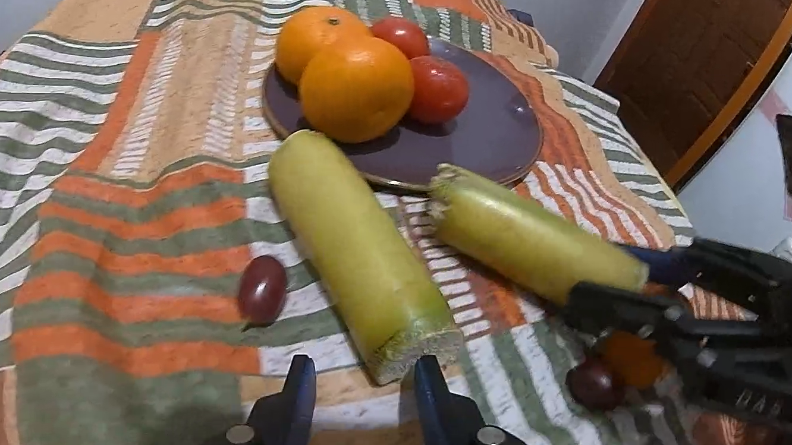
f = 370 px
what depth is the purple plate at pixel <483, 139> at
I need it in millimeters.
Around 223 millimeters.

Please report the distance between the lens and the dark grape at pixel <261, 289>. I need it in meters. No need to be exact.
Around 0.13 meters.

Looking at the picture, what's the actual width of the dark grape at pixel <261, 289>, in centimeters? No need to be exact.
Around 2 centimeters.

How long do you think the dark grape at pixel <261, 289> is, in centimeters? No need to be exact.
Around 3 centimeters.

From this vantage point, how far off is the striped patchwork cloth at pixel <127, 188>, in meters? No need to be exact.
Around 0.16 meters.

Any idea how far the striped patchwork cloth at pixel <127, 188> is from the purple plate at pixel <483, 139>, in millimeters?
Around 219 millimeters.

